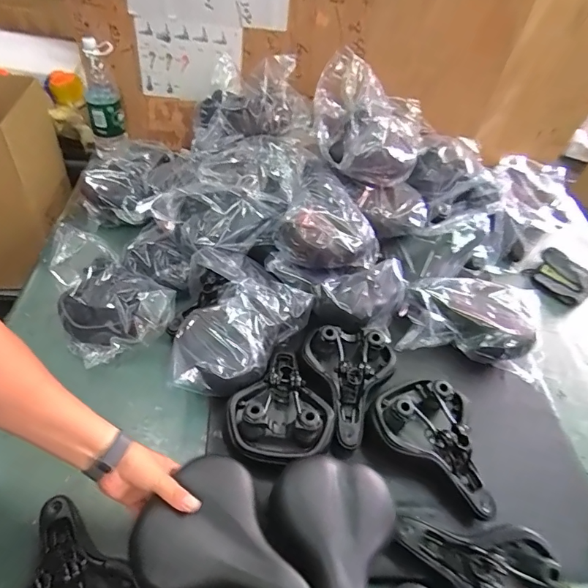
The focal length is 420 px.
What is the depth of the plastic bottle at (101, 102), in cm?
122.1
